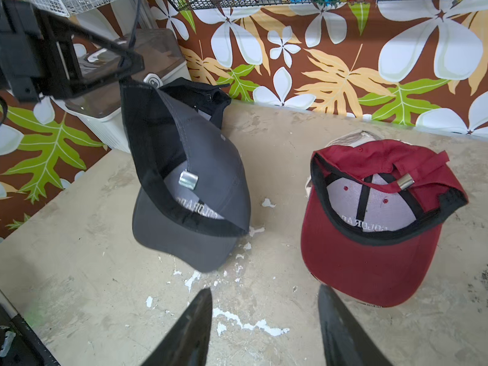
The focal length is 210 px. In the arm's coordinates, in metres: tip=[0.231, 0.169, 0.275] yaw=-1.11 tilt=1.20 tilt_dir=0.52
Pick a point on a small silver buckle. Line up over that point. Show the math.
Small silver buckle: pixel (188, 179)
Going straight down, the gripper lands at: (292, 354)
Offset right in the image ≈ -0.110 m
Offset up in the image ≈ 0.154 m
Image right, in the arm's axes = (cos(yaw), sin(yaw)) = (cos(-1.11), sin(-1.11)) = (0.445, -0.896)
Image up, in the arm's axes = (-sin(yaw), cos(yaw)) = (0.896, 0.445)
Move = offset right × image right + offset up × image up = -0.110 × (0.445, -0.896) + 0.154 × (0.896, 0.445) = (0.089, 0.167) m
Target = tip + move = (0.231, 0.169) + (0.089, 0.167) = (0.320, 0.336) m
Distance to move = √(0.089² + 0.167²) = 0.189 m
Lined up already (within 0.02 m)? 0.189 ≥ 0.02, so no
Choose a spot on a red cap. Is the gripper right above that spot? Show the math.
Red cap: pixel (388, 191)
Going straight down, the gripper lands at: (292, 354)
Offset right in the image ≈ 0.173 m
Offset up in the image ≈ 0.184 m
Image right, in the arm's axes = (cos(yaw), sin(yaw)) = (cos(-1.11), sin(-1.11)) = (0.445, -0.896)
Image up, in the arm's axes = (-sin(yaw), cos(yaw)) = (0.896, 0.445)
Move = offset right × image right + offset up × image up = 0.173 × (0.445, -0.896) + 0.184 × (0.896, 0.445) = (0.242, -0.073) m
Target = tip + move = (0.231, 0.169) + (0.242, -0.073) = (0.473, 0.096) m
Distance to move = √(0.242² + (-0.073)²) = 0.253 m
Lined up (within 0.02 m)? 0.253 ≥ 0.02, so no
